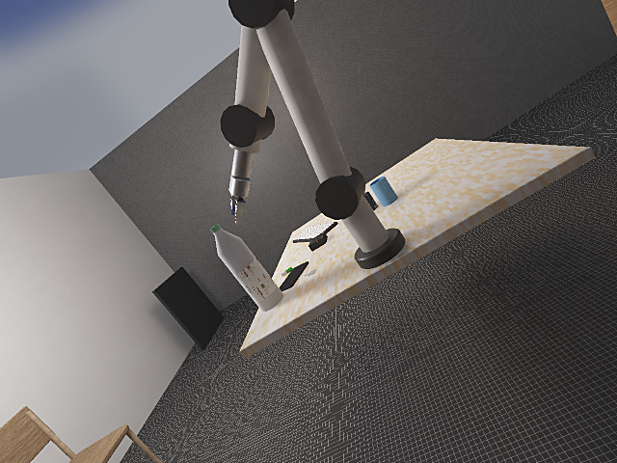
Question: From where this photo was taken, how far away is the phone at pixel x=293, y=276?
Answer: approximately 1188 mm

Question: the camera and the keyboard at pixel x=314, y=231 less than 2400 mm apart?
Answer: yes

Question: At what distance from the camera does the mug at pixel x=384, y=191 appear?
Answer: approximately 1239 mm

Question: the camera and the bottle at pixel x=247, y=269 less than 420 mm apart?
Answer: no

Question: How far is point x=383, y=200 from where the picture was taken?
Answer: approximately 1254 mm

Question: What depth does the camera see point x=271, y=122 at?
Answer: approximately 925 mm

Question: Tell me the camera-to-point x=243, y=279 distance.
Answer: approximately 1039 mm

